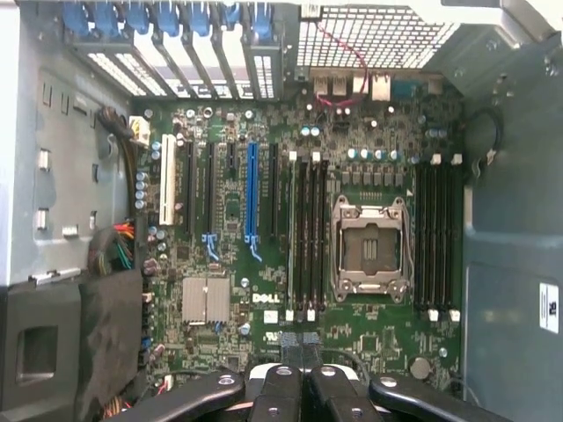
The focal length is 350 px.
Q1. Compute the norm of the vector from the point at (232, 105) to the point at (518, 212).
A: 269 millimeters
B: 590 millimeters
C: 122 millimeters
D: 1298 millimeters
A1. A

Q2. I want to know how far the point at (323, 314) is from the camera.
A: 3133 millimeters
B: 337 millimeters
C: 1490 millimeters
D: 708 millimeters
A2. B

Q3. What's the depth of the point at (446, 47) in this frame?
A: 266 millimeters
B: 534 millimeters
A3. A

Q4. Is the point at (231, 185) at less than 190 millimeters from the camera?
A: Yes
B: No
A4. B

Q5. Depth check: is the point at (232, 105) in front of the point at (110, 73) from the camera's point of view?
A: No
B: Yes
A5. A

